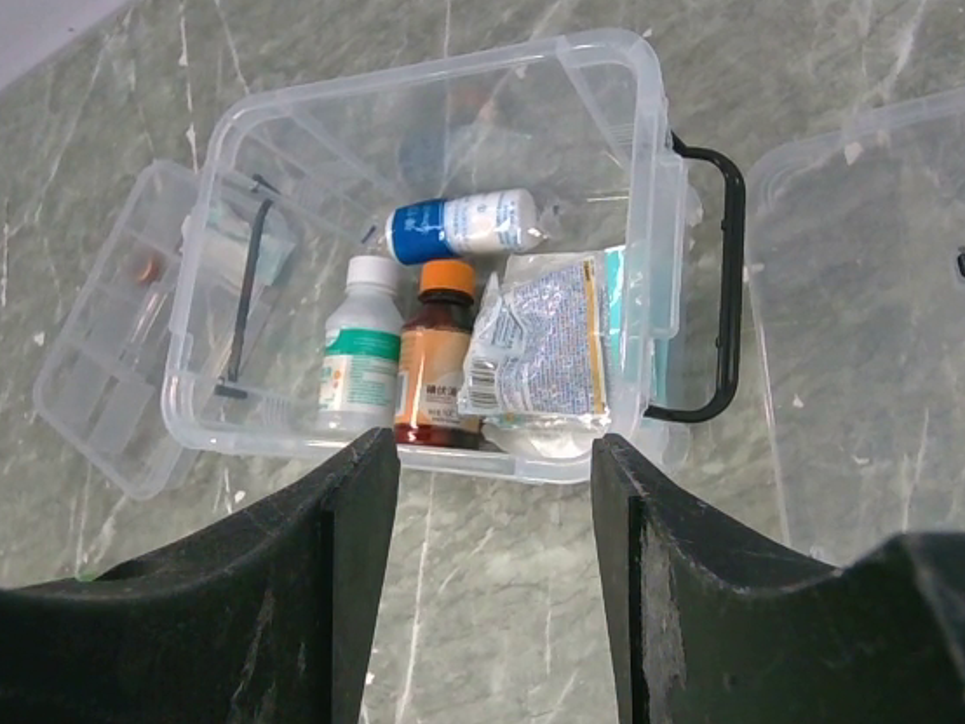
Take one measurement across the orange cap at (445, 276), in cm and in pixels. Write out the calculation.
Actual span: about 2.7 cm
Opposite edges: (422, 274), (474, 279)
Apparent span = sqrt((474 - 422)^2 + (279 - 274)^2) = 52 px
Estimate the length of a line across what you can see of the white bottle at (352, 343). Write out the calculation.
Actual span: about 3.9 cm
Opposite edges: (326, 341), (399, 348)
Apparent span = sqrt((399 - 326)^2 + (348 - 341)^2) = 73 px
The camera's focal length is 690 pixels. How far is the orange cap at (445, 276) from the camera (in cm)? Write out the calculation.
Depth = focal length * actual span / apparent span = 690 * 2.7 / 52 = 35.8 cm
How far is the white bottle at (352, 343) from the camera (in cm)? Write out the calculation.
Depth = focal length * actual span / apparent span = 690 * 3.9 / 73 = 36.9 cm
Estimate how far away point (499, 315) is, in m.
0.329
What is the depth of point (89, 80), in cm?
58.8
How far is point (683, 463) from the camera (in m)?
0.324
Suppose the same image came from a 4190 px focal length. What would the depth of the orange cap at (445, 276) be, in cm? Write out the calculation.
Depth = focal length * actual span / apparent span = 4190 * 2.7 / 52 = 217.6 cm
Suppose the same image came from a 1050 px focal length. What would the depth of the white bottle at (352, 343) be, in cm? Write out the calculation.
Depth = focal length * actual span / apparent span = 1050 * 3.9 / 73 = 56.1 cm
